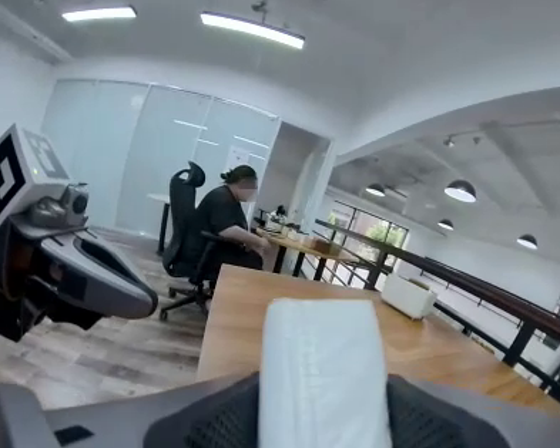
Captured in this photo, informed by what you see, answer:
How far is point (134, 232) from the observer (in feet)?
11.461

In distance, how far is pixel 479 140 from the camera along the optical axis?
2.871 metres

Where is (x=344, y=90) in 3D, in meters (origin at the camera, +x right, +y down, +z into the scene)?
(1.007, -2.369, 3.476)

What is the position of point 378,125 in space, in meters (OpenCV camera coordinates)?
(1.200, -1.315, 2.555)

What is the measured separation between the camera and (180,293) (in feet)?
6.479

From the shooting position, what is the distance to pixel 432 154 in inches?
171.29

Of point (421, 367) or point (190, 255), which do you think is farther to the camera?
point (190, 255)

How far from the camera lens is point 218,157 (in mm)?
3543

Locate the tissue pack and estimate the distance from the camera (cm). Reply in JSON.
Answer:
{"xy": [321, 403], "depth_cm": 6.0}

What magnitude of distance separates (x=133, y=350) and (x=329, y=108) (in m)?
4.052

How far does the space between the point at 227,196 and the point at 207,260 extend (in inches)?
18.93

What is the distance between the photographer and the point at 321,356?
0.244 feet

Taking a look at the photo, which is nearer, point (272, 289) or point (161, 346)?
point (272, 289)

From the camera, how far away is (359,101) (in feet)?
11.758

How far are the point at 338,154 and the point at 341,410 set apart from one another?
3954 mm

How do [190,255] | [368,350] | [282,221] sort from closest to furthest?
1. [368,350]
2. [190,255]
3. [282,221]

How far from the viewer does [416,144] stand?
4256mm

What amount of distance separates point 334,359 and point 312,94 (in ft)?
13.497
